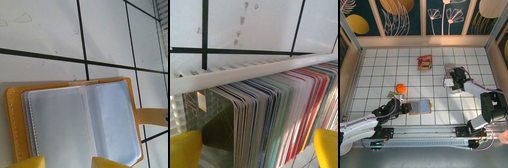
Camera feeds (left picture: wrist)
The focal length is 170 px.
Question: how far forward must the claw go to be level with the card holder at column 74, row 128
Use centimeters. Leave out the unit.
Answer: 4.8

